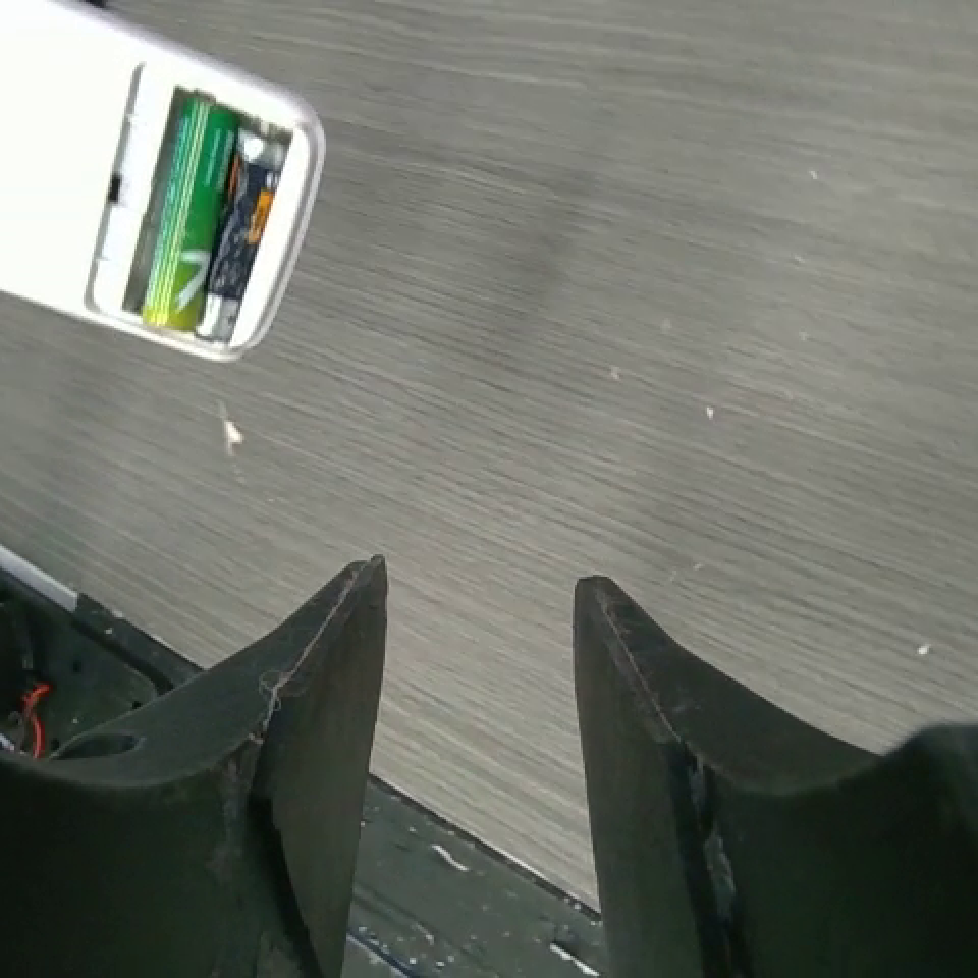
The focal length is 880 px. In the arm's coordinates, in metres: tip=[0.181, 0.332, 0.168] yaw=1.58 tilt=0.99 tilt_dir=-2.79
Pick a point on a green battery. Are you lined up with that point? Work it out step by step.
Green battery: at (192, 194)
Where the gripper would land if lowered vertically: (701, 556)
Gap right in the image ≈ -0.055 m
Gap up in the image ≈ 0.074 m
Image right, in the arm's axes = (cos(yaw), sin(yaw)) = (cos(1.58), sin(1.58)) = (-0.009, 1.000)
Image up, in the arm's axes = (-sin(yaw), cos(yaw)) = (-1.000, -0.009)
Move = gap right × image right + gap up × image up = -0.055 × (-0.009, 1.000) + 0.074 × (-1.000, -0.009) = (-0.074, -0.056) m
Goal = tip + move = (0.181, 0.332) + (-0.074, -0.056) = (0.107, 0.276) m
Distance to move = √((-0.074)² + (-0.056)²) = 0.093 m
Lined up (within 0.02 m)? 0.093 ≥ 0.02, so no
